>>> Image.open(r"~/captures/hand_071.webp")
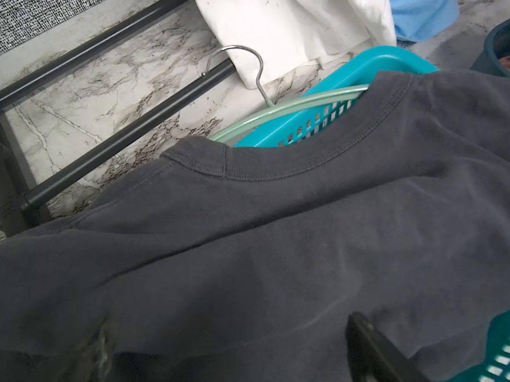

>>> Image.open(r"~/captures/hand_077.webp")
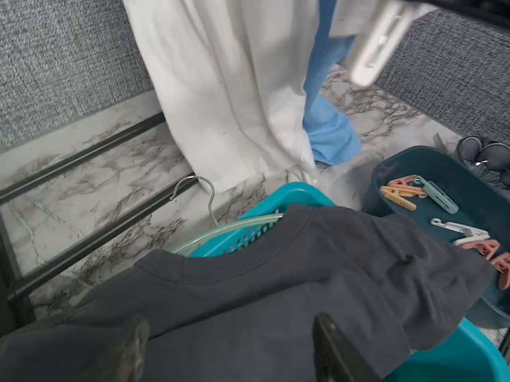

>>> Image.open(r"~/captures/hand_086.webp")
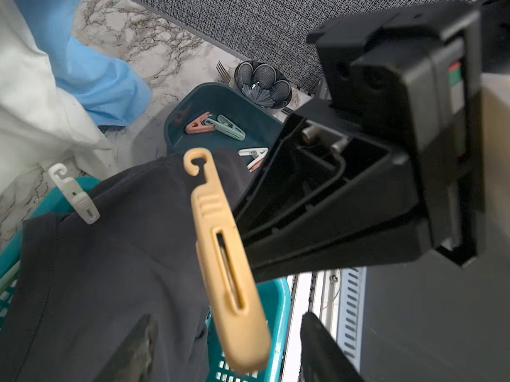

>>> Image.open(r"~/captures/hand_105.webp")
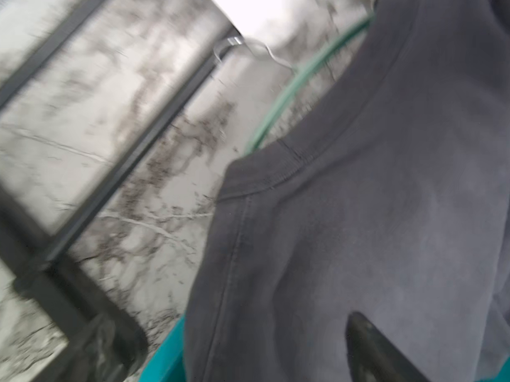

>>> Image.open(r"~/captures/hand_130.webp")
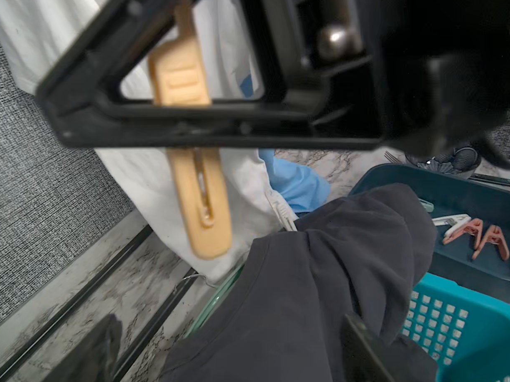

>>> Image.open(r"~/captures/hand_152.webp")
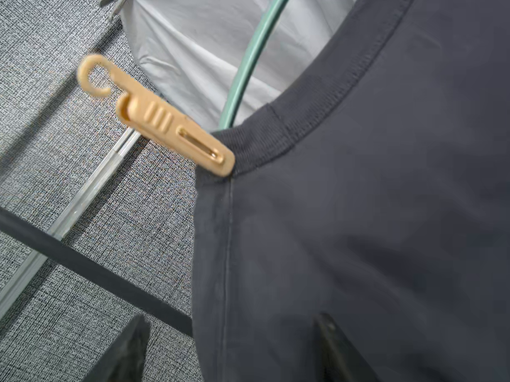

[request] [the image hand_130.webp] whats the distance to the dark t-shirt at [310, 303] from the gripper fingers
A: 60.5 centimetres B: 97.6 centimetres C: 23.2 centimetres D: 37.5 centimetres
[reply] C: 23.2 centimetres
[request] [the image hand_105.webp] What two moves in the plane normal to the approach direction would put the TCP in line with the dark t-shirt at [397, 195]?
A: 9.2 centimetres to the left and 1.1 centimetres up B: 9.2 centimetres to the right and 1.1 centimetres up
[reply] B: 9.2 centimetres to the right and 1.1 centimetres up
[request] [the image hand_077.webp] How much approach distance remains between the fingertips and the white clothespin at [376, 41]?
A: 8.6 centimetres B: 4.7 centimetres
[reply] A: 8.6 centimetres
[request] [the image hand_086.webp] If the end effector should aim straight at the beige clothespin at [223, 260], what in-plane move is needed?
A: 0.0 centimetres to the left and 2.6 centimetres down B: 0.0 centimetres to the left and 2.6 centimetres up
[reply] B: 0.0 centimetres to the left and 2.6 centimetres up
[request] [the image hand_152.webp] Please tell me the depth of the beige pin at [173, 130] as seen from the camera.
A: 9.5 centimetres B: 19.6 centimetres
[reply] A: 9.5 centimetres
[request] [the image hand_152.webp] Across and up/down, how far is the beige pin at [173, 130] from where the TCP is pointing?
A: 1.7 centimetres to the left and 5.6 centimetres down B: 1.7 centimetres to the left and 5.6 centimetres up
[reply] B: 1.7 centimetres to the left and 5.6 centimetres up
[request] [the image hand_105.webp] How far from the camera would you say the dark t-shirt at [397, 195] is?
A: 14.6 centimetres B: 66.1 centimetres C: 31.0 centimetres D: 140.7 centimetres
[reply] A: 14.6 centimetres
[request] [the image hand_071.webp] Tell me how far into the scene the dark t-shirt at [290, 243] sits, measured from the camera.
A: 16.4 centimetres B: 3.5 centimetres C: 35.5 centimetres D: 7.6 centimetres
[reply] A: 16.4 centimetres
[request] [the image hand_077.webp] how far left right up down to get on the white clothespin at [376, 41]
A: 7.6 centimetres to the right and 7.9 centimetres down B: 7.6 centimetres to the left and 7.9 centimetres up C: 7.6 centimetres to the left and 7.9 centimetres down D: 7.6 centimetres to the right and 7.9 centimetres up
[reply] D: 7.6 centimetres to the right and 7.9 centimetres up
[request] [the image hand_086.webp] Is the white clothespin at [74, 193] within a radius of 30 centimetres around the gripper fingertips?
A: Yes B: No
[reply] A: Yes
